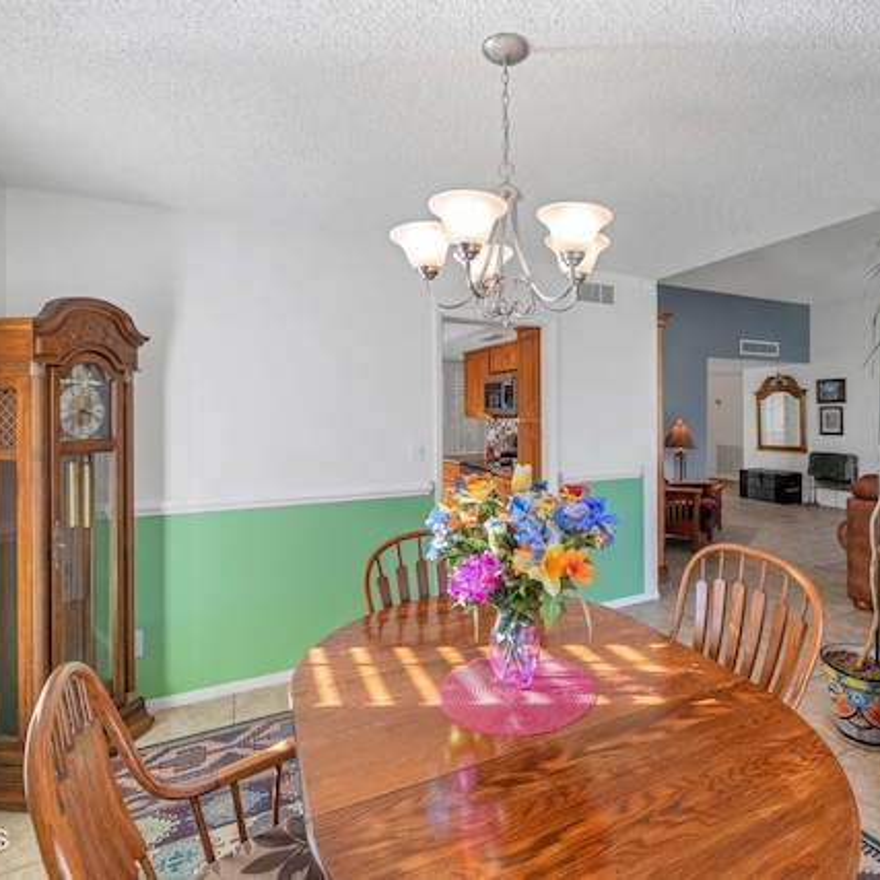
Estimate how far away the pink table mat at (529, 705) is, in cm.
136.2
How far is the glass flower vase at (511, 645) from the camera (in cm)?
142.6
